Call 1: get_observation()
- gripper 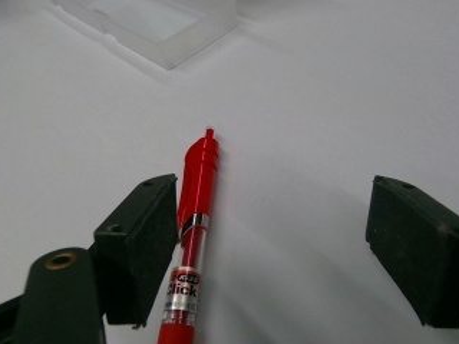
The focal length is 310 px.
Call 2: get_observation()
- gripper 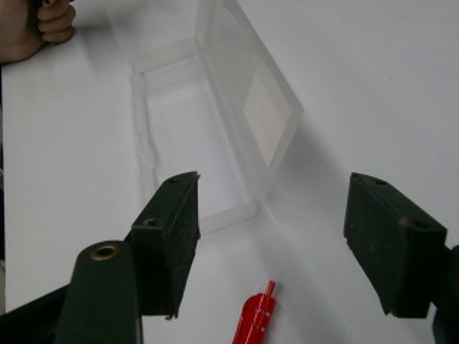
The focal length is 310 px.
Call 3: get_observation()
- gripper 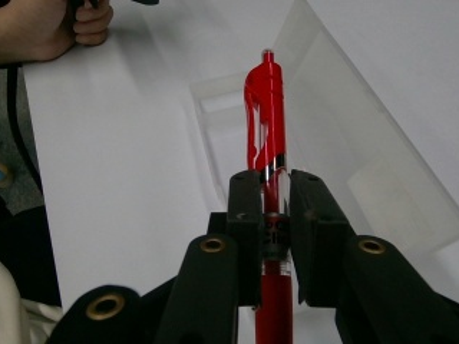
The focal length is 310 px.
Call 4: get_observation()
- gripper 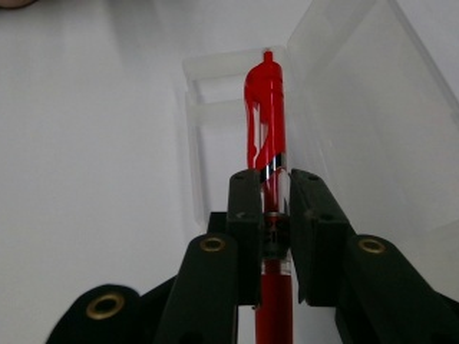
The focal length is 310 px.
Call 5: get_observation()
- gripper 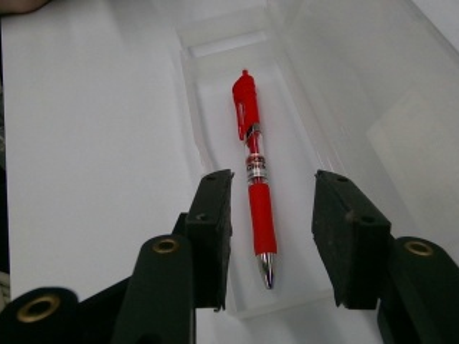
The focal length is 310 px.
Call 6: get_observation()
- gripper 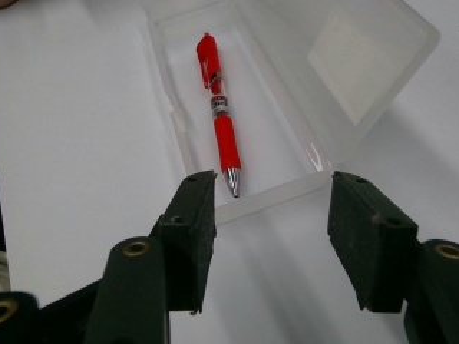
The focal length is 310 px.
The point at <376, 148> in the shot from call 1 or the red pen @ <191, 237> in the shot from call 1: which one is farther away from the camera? the point at <376, 148> in the shot from call 1
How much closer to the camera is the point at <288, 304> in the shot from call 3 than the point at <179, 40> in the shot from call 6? 181 mm
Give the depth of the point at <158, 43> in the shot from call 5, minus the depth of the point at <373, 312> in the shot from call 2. 105 mm
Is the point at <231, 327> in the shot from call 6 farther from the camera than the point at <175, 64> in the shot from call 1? no
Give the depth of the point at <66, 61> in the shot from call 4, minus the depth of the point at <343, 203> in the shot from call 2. 51 mm
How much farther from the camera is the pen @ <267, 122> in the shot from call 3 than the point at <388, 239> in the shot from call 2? 26 mm
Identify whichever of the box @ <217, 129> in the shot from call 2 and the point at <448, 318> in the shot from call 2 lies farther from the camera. the box @ <217, 129> in the shot from call 2
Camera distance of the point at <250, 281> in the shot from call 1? 121 mm
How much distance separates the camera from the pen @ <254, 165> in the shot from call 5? 178 mm
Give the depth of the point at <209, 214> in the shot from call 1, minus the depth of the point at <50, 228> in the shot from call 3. -107 mm
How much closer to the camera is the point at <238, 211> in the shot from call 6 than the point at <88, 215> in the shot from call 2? 74 mm
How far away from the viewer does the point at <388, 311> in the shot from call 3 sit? 49 mm
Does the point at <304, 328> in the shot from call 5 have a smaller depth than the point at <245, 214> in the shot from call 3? no
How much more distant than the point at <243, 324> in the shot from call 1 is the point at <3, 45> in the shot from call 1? 173 mm
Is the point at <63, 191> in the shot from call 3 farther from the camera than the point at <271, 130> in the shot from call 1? yes
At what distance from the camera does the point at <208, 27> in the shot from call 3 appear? 378 mm
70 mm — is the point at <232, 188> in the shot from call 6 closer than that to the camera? no
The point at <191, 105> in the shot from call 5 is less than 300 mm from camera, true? yes
